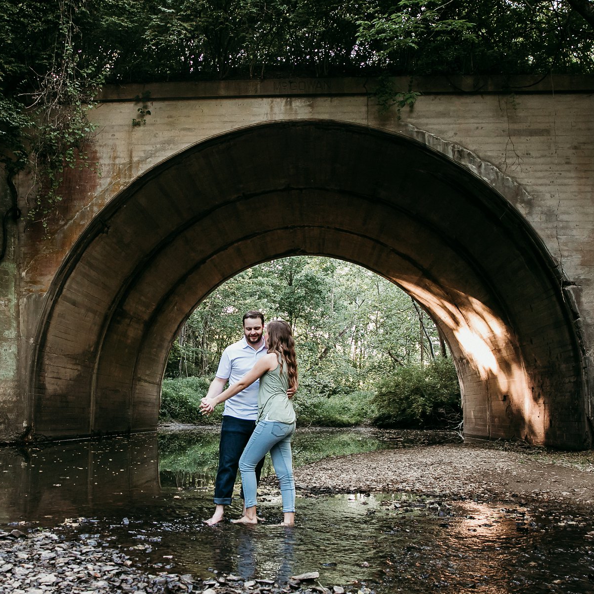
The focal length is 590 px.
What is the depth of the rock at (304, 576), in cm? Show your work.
Endpoints: (289, 578), (319, 574)
True size: about 16.0 cm
Apparent size = sqrt((319 - 289)^2 + (578 - 574)^2) = 30 px
Distance = focal length * true size / apparent size = 590 * 16.0 / 30 = 314.7 cm
